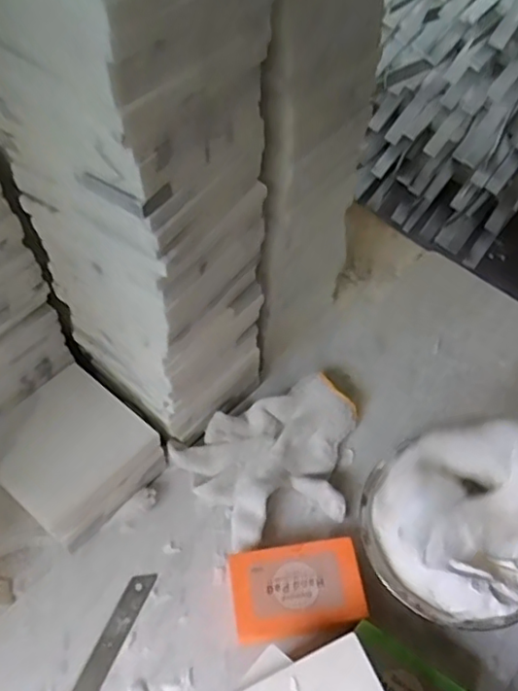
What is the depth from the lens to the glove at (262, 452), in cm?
50.7
